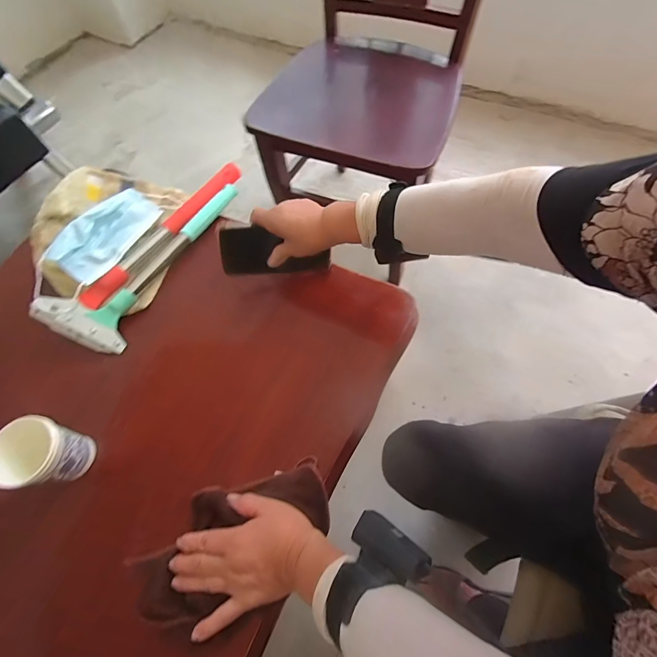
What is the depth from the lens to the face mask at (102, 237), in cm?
54.0
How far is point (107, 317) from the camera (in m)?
0.532
